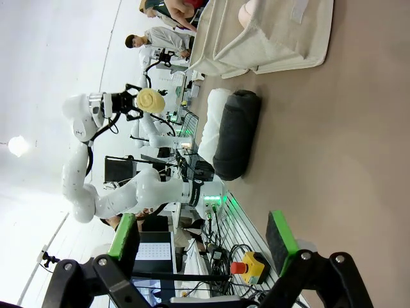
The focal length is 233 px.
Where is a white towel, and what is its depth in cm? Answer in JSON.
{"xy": [212, 122], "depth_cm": 66.3}
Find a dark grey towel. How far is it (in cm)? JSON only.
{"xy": [236, 132], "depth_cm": 50.5}
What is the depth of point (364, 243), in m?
0.203
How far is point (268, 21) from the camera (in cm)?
27.2
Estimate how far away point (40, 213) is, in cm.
310.9
